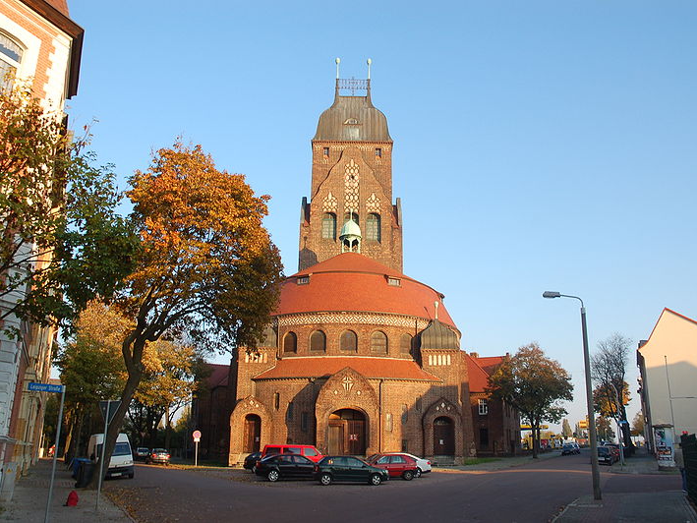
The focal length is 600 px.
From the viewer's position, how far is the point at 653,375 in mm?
49337

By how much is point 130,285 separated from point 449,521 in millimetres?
13494

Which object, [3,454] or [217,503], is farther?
[217,503]

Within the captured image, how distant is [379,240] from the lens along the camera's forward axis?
63166mm

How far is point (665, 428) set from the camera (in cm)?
3784

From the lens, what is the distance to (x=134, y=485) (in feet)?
81.1

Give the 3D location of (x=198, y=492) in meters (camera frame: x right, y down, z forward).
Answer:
(-5.49, 8.42, 21.91)

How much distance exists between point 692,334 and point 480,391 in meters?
21.1

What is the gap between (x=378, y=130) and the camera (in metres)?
68.1

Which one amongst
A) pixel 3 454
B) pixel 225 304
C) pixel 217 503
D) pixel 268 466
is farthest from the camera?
pixel 268 466

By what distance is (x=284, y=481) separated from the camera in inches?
1144

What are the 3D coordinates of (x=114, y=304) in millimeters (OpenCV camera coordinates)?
(-8976, 1639, 23082)

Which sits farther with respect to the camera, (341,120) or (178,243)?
(341,120)

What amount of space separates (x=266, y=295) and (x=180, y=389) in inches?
1009

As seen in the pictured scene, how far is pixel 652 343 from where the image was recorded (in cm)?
4993

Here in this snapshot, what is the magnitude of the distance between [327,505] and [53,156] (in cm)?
1242

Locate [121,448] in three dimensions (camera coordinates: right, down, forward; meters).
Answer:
(-11.19, 9.23, 29.64)

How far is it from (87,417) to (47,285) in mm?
55786

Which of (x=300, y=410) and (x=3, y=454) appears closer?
(x=3, y=454)

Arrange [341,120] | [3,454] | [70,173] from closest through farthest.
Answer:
1. [70,173]
2. [3,454]
3. [341,120]

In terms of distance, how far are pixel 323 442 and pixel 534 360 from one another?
80.5ft

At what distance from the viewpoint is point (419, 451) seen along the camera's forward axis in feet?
139

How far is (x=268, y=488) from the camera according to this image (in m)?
24.7
